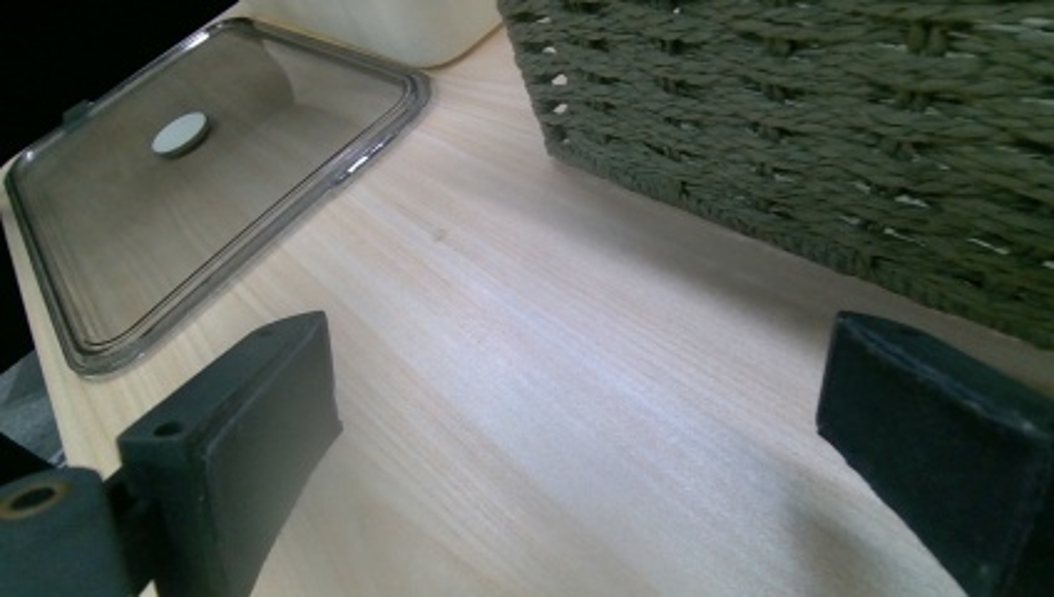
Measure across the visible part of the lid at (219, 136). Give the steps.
Physical span ≈ 20.3 cm
Edges: (43, 287), (327, 45)
Span in pixels = √((327 - 43)² + (287 - 45)²) = 373 px
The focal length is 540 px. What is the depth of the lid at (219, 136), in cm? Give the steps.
Depth = focal length × physical span / span in pixels = 540 × 20.3 / 373 = 29.4 cm
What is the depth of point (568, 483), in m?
0.13
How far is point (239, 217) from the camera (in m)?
0.26
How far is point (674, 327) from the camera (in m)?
0.15
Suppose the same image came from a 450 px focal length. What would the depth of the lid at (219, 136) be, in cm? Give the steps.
Depth = focal length × physical span / span in pixels = 450 × 20.3 / 373 = 24.5 cm
